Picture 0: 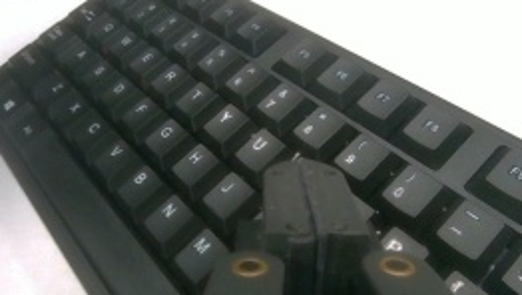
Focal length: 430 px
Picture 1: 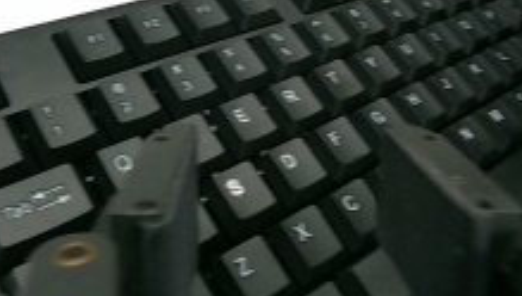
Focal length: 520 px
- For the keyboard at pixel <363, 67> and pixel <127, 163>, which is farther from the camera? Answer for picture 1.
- The keyboard at pixel <363, 67>.
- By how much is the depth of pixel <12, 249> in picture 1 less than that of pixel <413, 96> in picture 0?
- 3.9 cm.
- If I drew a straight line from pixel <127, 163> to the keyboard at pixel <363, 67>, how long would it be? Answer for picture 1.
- ~8.6 cm.
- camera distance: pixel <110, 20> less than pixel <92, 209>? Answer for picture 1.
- Nope.
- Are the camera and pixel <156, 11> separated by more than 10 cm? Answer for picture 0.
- Yep.
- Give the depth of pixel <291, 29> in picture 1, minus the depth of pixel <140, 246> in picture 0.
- 2.9 cm.
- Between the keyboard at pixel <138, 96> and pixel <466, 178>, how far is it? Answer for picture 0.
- ~13.0 cm.
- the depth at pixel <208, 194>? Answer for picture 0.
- ~14.5 cm.
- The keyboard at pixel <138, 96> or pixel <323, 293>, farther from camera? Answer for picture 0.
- The keyboard at pixel <138, 96>.
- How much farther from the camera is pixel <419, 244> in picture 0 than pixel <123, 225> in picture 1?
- 4.8 cm.
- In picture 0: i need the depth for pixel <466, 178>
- ~12.9 cm.
